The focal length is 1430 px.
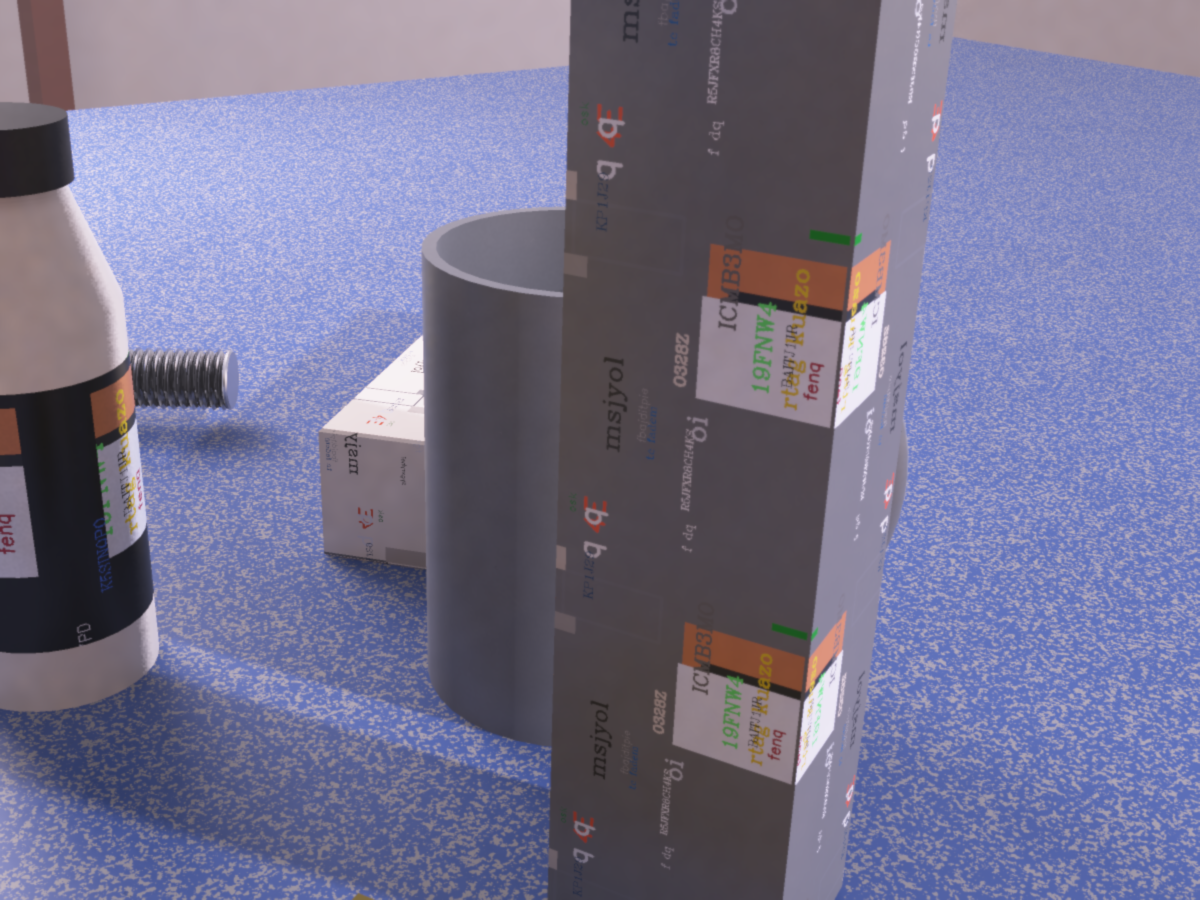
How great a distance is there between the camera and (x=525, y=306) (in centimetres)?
27.2

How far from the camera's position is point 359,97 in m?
1.004

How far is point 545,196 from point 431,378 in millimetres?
478

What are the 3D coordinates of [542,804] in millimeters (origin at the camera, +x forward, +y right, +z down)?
(293, -12, 72)

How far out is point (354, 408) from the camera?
38.5 centimetres

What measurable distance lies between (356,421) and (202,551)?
5.6cm

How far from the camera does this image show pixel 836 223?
7.44 inches

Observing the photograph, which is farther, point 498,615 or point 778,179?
point 498,615

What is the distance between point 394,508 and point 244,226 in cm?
35.4

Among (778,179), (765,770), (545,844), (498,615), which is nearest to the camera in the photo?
(778,179)

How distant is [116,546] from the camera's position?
31.3cm

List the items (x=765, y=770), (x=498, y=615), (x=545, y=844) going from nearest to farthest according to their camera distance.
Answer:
1. (x=765, y=770)
2. (x=545, y=844)
3. (x=498, y=615)

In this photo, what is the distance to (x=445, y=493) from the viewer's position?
303 millimetres

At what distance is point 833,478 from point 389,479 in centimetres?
18.9

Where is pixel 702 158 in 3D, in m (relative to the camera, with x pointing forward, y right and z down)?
(0.195, 0.014, -0.040)

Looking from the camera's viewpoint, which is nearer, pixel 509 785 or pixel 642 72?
pixel 642 72

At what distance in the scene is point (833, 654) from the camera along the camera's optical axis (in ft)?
0.744

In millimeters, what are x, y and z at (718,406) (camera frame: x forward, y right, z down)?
(207, 17, -6)

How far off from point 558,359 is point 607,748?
0.251ft

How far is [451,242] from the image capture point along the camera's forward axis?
0.313 m

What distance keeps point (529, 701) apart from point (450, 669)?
0.022 m

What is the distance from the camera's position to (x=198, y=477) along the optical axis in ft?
1.407
